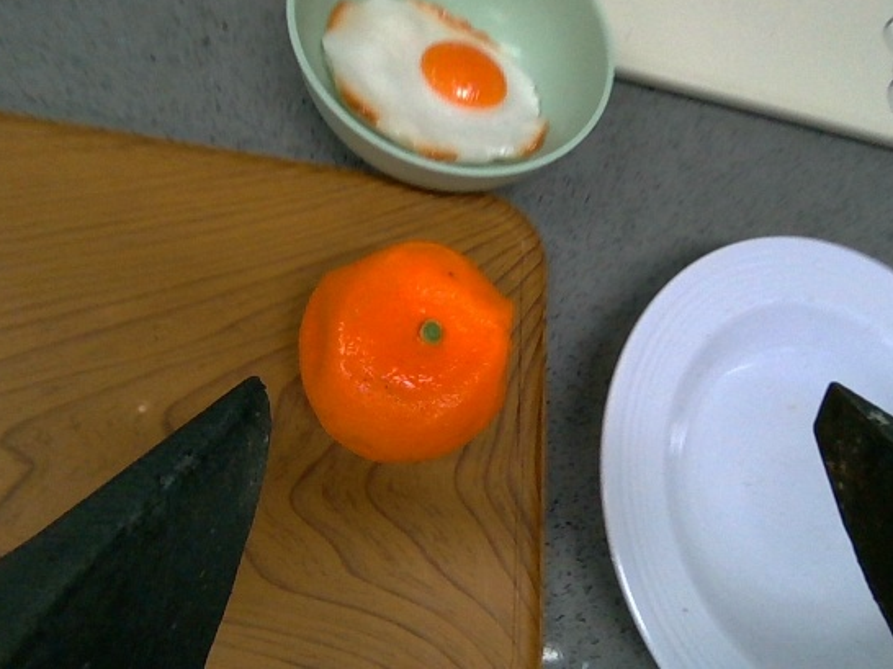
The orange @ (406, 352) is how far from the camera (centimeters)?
I'd say 19.7 cm.
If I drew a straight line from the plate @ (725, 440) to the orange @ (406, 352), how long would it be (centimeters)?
roughly 16.8 cm
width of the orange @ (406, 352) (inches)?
Close to 2.7 in.
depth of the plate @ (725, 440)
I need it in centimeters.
Close to 28.9 cm.
